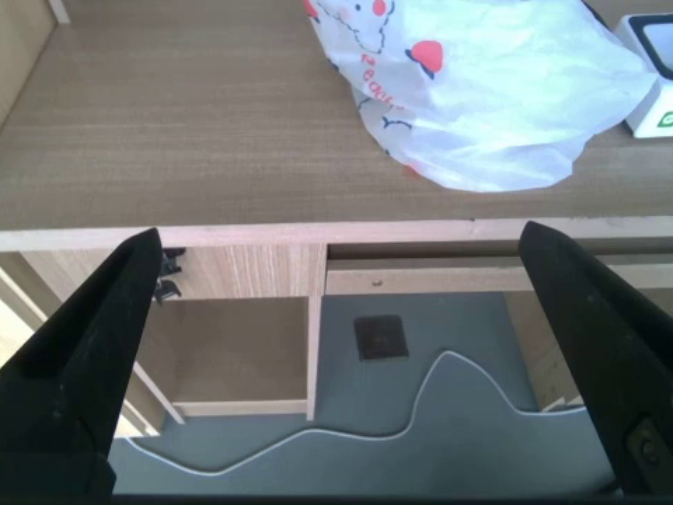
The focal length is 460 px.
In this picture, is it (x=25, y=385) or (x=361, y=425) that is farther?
(x=361, y=425)

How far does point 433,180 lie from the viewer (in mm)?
401

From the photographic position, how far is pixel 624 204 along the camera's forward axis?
416 millimetres

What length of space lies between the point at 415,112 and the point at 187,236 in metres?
0.205

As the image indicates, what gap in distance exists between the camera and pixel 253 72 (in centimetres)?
48.5

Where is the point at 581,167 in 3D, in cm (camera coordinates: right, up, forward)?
(22.1, 7.6, 43.7)

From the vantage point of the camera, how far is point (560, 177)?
16.16 inches

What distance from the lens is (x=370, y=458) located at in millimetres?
904

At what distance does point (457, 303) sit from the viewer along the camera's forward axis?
3.642 ft

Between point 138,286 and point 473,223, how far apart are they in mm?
325

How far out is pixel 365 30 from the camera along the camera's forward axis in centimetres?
36.0

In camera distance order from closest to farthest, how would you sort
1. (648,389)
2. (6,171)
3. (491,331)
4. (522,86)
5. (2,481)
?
(2,481)
(648,389)
(522,86)
(6,171)
(491,331)

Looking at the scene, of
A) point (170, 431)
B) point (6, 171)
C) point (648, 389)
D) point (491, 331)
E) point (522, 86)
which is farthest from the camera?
point (491, 331)

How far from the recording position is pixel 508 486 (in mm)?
911

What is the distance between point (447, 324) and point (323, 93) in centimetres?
74.0

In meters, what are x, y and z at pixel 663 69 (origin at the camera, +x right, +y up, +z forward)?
(0.290, 0.162, 0.437)

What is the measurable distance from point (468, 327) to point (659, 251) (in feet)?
1.960

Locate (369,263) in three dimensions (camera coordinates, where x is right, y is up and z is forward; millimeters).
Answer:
(35, -11, 470)

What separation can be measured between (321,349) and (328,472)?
248 mm

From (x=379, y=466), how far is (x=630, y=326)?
900 millimetres

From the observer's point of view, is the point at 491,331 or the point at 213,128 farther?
the point at 491,331

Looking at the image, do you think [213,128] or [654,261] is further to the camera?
[654,261]

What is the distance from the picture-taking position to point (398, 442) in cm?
92.4
